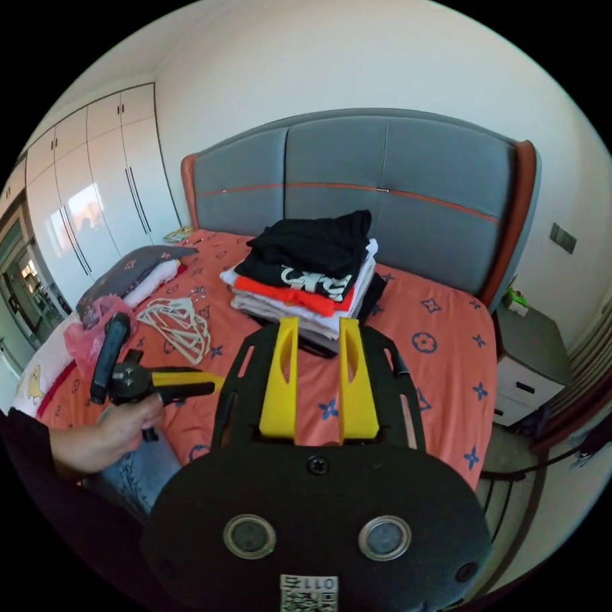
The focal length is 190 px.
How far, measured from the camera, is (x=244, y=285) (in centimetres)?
50.0

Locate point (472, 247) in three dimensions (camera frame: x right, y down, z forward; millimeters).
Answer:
(613, -225, 516)

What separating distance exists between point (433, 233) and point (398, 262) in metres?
0.190

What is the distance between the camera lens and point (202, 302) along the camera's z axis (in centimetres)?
68.7

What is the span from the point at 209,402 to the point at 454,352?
2.206 ft

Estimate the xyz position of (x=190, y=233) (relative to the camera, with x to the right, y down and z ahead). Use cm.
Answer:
(-111.9, -71.2, 157.4)

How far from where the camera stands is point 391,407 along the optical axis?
6.2cm

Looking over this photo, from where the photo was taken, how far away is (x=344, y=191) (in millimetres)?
715

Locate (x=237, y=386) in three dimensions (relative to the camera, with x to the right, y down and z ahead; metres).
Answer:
(-0.029, 0.034, 0.072)

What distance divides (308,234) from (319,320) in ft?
0.709

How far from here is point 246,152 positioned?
2.846 ft

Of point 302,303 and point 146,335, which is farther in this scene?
point 146,335

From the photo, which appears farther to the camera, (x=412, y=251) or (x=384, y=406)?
(x=412, y=251)

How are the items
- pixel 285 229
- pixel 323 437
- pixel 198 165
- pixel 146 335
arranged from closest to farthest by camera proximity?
pixel 323 437 → pixel 285 229 → pixel 146 335 → pixel 198 165

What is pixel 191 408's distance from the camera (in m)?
0.387

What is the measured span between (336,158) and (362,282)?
0.602m

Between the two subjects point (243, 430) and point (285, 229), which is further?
point (285, 229)

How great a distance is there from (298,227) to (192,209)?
1.495 m

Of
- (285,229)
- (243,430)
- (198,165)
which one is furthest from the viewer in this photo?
(198,165)

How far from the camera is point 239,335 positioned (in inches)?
21.74

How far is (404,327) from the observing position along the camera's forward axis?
1.689ft

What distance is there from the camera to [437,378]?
383mm

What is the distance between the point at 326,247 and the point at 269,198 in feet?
2.527
